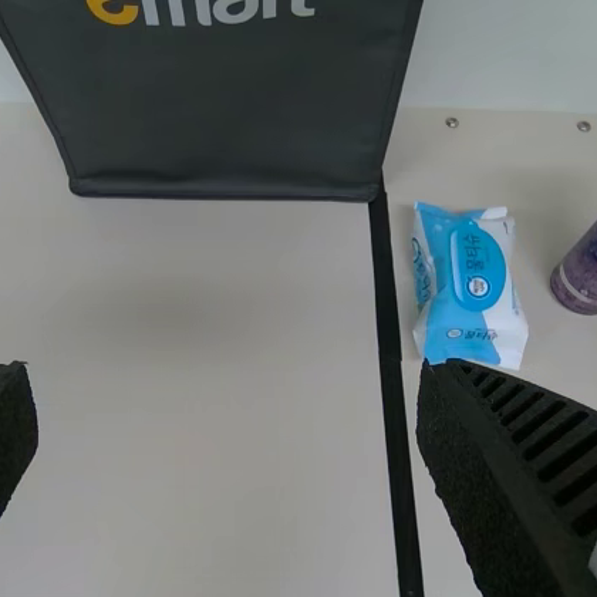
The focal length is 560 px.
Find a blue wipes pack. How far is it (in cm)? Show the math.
Location: (469, 309)
Endpoints: (417, 287), (513, 285)
Span in pixels = √((513 - 417)² + (287 - 285)²) = 96 px
True span ≈ 7.6 cm
Distance from the camera = focal length · true span / span in pixels = 560 · 7.6 / 96 = 44.3 cm
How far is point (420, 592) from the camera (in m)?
0.398
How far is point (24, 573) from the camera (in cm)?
39.8
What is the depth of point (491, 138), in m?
0.583
